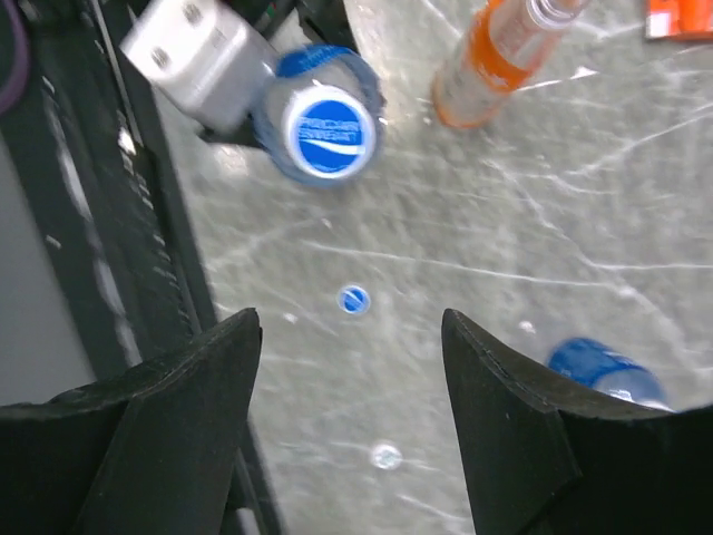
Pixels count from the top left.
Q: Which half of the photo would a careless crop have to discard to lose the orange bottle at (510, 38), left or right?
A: Right.
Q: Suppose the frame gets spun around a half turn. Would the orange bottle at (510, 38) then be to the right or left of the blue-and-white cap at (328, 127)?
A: Left.
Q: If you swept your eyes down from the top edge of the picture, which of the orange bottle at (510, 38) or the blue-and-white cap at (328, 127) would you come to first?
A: The orange bottle.
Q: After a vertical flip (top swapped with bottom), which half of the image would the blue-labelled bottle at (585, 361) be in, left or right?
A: Right.
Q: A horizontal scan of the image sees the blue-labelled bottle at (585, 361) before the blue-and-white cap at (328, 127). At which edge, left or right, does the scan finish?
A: Left.
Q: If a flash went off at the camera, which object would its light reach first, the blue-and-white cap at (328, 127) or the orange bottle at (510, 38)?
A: The blue-and-white cap.
